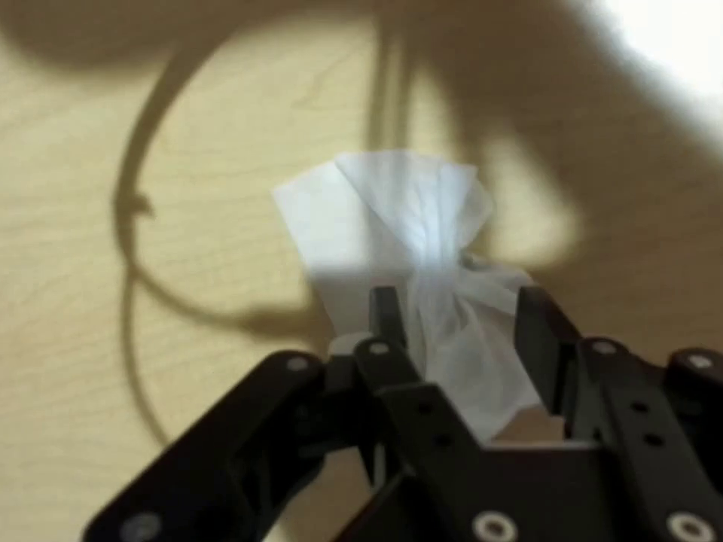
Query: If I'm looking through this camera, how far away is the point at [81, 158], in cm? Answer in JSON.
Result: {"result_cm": 23.8}
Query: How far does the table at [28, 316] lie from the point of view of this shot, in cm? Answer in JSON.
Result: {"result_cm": 26.0}
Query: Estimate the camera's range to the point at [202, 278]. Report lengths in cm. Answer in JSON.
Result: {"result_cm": 22.8}
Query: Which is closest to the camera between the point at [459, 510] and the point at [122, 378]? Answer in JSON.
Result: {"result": "point at [459, 510]"}
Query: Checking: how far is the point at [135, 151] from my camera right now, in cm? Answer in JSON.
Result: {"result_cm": 22.9}
